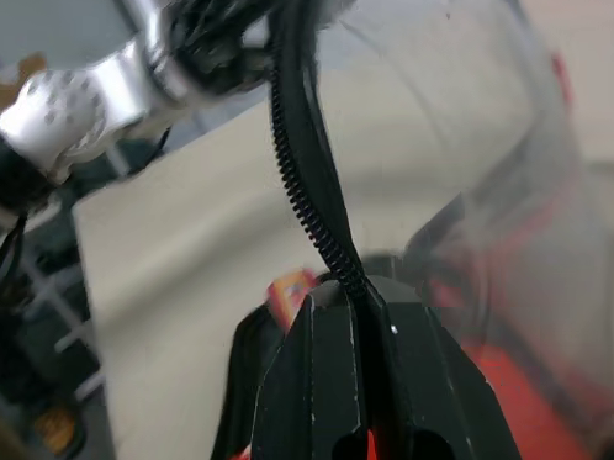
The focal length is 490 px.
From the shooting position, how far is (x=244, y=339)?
0.951 ft

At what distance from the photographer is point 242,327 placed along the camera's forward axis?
11.75 inches

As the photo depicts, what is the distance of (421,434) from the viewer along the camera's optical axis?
0.060m

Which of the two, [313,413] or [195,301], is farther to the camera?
[195,301]

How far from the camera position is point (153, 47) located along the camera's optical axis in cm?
28.7

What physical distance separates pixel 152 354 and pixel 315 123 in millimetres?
275

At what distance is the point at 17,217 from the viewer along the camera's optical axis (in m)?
0.320

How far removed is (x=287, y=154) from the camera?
84mm

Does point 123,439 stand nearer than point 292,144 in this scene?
No

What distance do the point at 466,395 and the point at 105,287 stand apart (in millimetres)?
416

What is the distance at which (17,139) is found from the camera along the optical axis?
0.294 metres

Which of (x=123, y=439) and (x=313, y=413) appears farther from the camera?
(x=123, y=439)

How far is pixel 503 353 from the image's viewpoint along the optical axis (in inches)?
6.49

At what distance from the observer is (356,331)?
73 mm

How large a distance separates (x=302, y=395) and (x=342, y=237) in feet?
0.093

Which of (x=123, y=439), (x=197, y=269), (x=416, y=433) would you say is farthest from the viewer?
(x=197, y=269)

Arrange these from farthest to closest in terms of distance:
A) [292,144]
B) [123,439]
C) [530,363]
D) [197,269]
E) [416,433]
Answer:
1. [197,269]
2. [123,439]
3. [530,363]
4. [292,144]
5. [416,433]

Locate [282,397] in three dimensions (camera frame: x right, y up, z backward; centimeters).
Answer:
(-0.3, -2.2, -6.4)

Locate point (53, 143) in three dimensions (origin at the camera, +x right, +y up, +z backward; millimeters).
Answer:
(-157, 53, -301)

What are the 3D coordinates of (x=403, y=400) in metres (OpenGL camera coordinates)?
(0.013, -0.022, -0.063)

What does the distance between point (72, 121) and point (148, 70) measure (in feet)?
0.189

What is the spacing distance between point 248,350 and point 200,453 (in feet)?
0.205

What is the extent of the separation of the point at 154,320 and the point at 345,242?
0.299 meters
